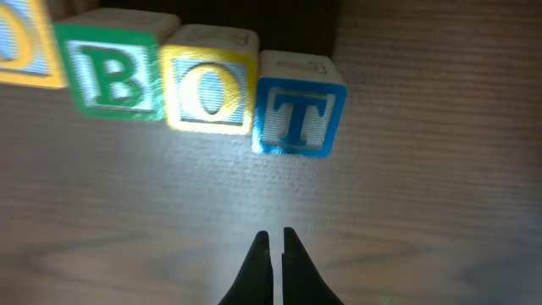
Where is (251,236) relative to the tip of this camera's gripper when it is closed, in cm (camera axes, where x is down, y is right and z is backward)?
(2.1, -1.0, -8.5)

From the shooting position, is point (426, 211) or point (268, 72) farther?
point (426, 211)

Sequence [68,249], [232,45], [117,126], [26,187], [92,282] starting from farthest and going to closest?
[92,282] > [68,249] > [26,187] > [117,126] > [232,45]

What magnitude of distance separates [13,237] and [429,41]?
26.2 centimetres

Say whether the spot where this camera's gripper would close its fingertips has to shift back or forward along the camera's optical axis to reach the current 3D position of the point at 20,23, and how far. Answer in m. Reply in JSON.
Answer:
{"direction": "back", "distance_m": 0.018}

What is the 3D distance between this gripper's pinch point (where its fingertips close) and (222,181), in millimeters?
65

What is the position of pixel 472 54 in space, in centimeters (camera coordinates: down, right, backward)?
(-4.0, 8.5, -11.2)

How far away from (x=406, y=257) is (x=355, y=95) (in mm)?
137

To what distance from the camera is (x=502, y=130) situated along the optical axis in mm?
134

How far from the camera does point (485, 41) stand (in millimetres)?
110

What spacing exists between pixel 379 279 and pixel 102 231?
20.1 cm

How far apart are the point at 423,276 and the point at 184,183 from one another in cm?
19.2

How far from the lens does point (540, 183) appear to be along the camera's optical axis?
0.154m

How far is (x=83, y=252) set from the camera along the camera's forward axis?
18.8 centimetres

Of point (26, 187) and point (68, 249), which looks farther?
point (68, 249)

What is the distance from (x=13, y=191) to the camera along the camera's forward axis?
0.155 m

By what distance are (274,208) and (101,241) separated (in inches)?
4.69

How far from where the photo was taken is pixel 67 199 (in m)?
0.159

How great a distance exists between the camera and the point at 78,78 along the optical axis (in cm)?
8.6

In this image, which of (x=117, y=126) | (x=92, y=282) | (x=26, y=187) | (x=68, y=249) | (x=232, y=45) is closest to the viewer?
(x=232, y=45)

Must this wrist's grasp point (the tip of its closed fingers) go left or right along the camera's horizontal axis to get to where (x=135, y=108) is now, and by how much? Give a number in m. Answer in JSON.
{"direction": "left", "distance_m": 0.044}

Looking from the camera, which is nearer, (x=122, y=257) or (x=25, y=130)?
(x=25, y=130)

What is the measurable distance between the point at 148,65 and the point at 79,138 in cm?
7.9

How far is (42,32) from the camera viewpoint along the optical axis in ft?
0.256

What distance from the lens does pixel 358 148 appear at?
5.49 inches

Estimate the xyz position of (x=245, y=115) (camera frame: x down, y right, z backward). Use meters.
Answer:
(-0.012, -0.008, -0.093)

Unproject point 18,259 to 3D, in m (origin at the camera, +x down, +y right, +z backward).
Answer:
(0.077, -0.177, -0.193)
